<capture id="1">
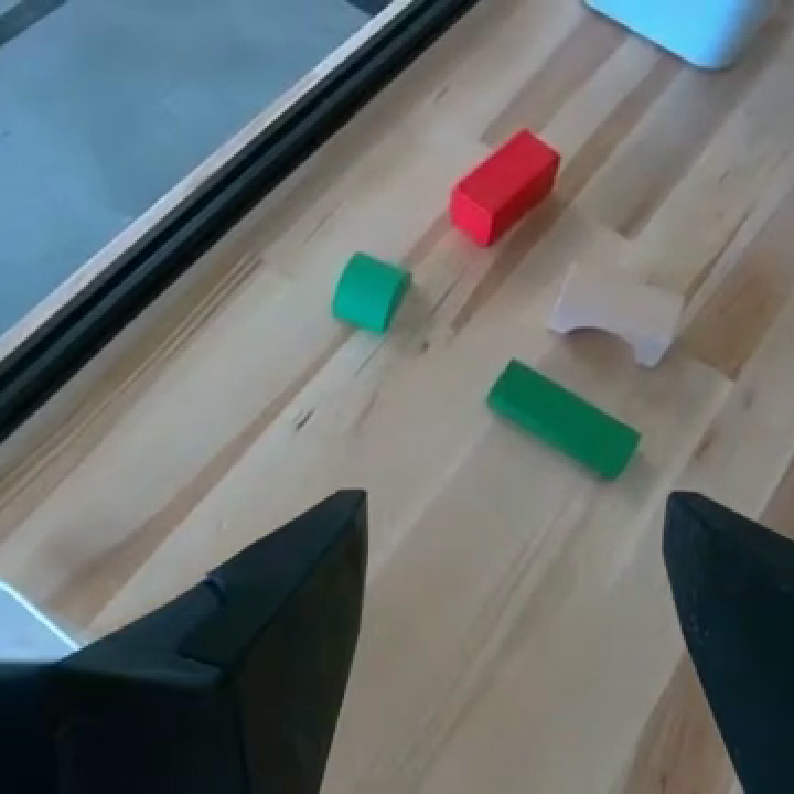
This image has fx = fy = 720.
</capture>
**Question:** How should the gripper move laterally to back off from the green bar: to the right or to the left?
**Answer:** left

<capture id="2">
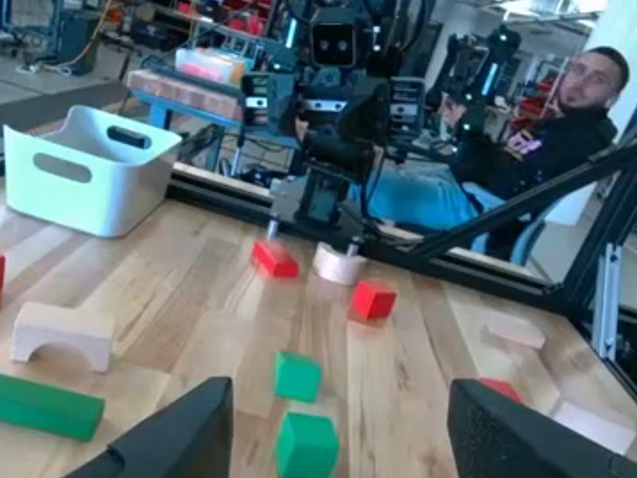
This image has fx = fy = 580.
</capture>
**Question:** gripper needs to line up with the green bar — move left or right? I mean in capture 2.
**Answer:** left

